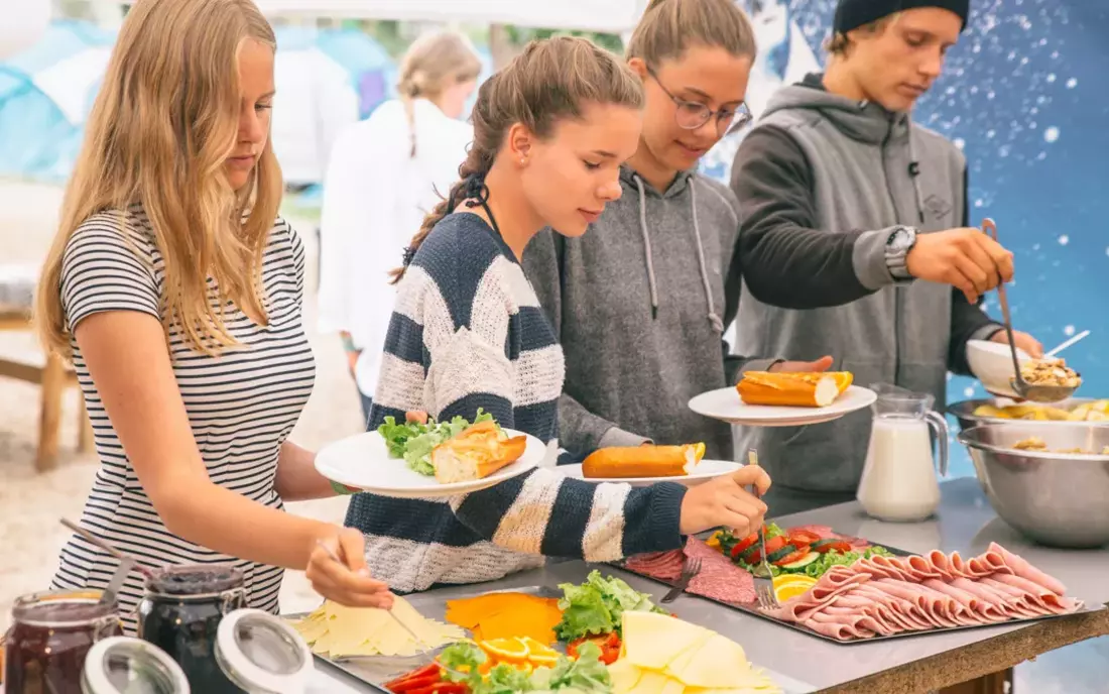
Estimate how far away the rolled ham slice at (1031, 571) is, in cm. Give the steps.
Edge pixels: (988, 548), (1065, 593)
Physical size ≈ 14.4 cm
Apparent size = √((1065 − 988)² + (593 − 548)²) = 89 px
Focal length ≈ 1270 px
Distance = focal length × physical size / apparent size = 1270 × 14.4 / 89 = 205.5 cm
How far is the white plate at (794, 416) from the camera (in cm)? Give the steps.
Edge pixels: (688, 407), (871, 404)
Physical size ≈ 33.7 cm
Apparent size = √((871 − 688)² + (407 − 404)²) = 183 px
Distance = focal length × physical size / apparent size = 1270 × 33.7 / 183 = 233.9 cm
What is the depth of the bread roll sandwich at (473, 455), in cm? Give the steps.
Edge pixels: (436, 479), (523, 433)
Physical size ≈ 12.9 cm
Apparent size = √((523 − 436)² + (479 − 433)²) = 98 px
Distance = focal length × physical size / apparent size = 1270 × 12.9 / 98 = 167.2 cm
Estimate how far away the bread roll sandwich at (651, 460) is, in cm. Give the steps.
Edge pixels: (582, 462), (702, 459)
Physical size ≈ 19.3 cm
Apparent size = √((702 − 582)² + (462 − 459)²) = 120 px
Distance = focal length × physical size / apparent size = 1270 × 19.3 / 120 = 204.3 cm
